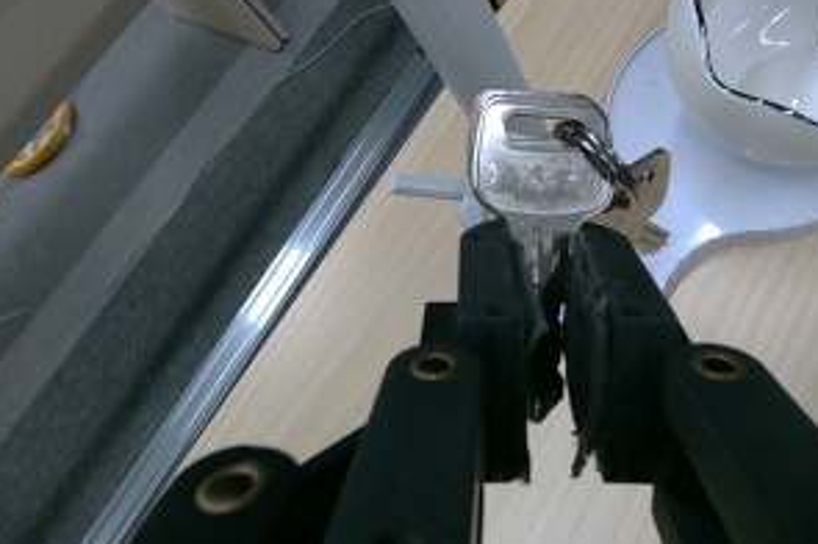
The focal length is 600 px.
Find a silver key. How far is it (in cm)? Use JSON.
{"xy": [536, 181], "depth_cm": 11.9}
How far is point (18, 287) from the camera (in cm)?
167.1
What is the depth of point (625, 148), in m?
0.382
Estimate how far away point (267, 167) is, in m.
1.574
